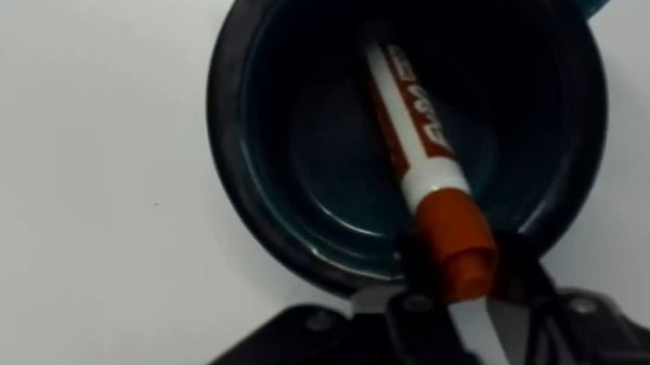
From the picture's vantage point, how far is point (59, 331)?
0.884ft

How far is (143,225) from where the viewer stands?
0.269 meters

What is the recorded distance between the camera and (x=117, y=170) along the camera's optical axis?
0.887ft

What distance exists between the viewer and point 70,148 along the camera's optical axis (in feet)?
0.891

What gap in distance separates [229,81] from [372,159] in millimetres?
77

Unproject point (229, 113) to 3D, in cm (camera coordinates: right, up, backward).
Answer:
(-2.5, 1.8, -17.8)

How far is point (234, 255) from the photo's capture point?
266 millimetres

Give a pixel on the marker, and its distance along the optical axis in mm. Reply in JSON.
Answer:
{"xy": [428, 152], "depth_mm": 188}

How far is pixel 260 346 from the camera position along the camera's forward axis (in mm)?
113

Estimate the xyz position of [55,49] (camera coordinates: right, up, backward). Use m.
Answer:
(-0.106, 0.052, -0.273)

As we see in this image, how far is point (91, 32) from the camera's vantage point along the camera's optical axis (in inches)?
10.73

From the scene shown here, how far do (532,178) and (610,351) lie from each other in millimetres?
92

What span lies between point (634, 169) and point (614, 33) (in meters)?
0.052

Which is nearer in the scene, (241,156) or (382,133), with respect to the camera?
(241,156)

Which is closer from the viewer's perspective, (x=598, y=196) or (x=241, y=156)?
(x=241, y=156)

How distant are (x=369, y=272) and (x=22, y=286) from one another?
161 mm

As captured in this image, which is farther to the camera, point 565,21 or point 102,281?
point 102,281

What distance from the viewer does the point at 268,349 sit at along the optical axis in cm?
11.2
